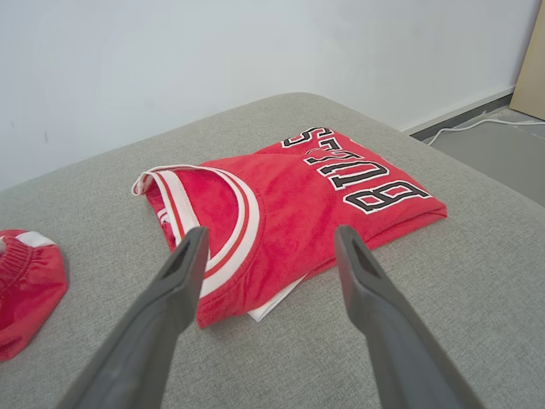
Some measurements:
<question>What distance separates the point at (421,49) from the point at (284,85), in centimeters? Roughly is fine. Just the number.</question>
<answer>37</answer>
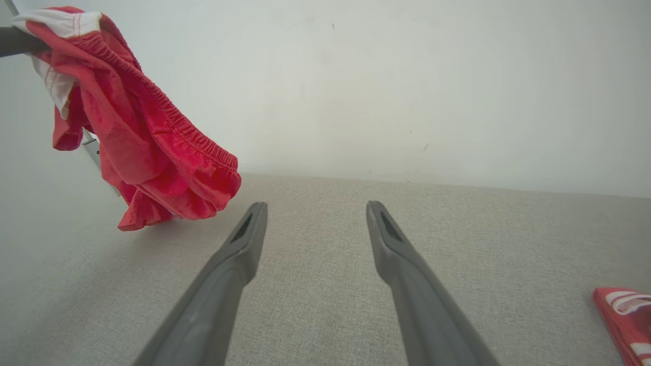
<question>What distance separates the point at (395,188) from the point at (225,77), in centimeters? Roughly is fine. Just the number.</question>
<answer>47</answer>
